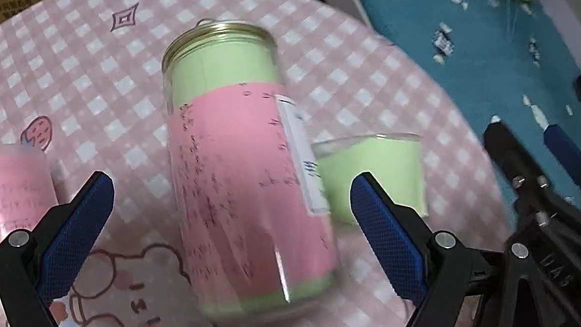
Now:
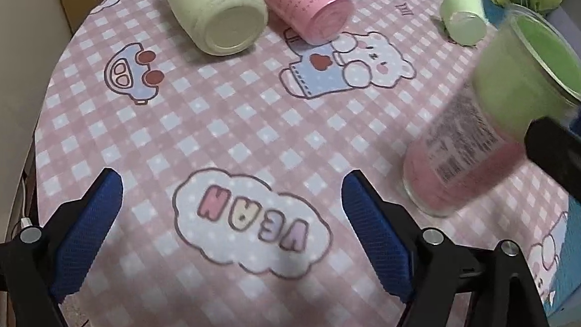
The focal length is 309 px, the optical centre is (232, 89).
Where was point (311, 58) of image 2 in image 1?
hidden
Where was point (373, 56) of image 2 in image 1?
[138, 305]
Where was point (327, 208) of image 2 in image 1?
out of view
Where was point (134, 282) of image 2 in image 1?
out of view
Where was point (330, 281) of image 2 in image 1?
out of view
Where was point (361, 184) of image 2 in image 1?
on the gripper
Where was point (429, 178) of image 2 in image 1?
out of view
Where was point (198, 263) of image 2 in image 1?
out of view
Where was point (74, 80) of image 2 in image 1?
out of view
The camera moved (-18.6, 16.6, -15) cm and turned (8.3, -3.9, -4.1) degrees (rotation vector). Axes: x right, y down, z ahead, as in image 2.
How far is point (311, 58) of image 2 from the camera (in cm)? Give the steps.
In image 1: hidden, so can't triangulate
Depth by eye: about 26.3 cm
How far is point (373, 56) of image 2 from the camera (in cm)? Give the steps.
In image 1: (138, 305)
Lens distortion: too large to triangulate
Depth by eye: about 26.9 cm
